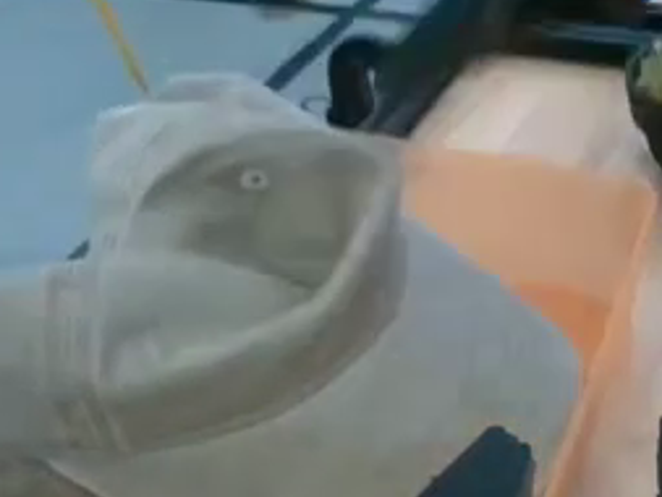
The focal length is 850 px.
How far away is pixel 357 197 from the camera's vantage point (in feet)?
0.912

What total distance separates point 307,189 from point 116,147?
6.4 cm

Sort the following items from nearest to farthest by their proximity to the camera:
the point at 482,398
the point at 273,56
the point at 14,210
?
the point at 482,398, the point at 14,210, the point at 273,56

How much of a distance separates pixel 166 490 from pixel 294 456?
38 millimetres

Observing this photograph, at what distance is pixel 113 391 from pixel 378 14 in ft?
8.926

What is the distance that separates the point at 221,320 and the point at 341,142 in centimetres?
7.0

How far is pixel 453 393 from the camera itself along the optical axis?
274 mm

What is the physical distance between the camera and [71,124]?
8.279 feet

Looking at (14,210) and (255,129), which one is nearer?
(255,129)

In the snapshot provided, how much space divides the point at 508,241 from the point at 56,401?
0.752 feet

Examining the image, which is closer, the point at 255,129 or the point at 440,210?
the point at 255,129

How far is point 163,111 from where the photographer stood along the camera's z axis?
11.71 inches

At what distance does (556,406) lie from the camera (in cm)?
27.5

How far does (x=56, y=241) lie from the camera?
6.867 ft

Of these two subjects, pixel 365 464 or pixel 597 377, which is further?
pixel 597 377

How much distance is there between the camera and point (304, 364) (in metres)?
0.262

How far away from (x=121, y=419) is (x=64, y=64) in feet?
9.035

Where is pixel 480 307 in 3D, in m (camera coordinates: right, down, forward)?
(0.054, 0.021, 0.301)

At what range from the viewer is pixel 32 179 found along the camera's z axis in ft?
7.600

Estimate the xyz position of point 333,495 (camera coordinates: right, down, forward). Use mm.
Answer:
(1, 76, 261)

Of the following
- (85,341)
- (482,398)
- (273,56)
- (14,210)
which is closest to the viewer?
(85,341)

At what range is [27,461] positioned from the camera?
9.98 inches

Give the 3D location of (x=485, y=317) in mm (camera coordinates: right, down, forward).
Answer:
(55, 25, 297)
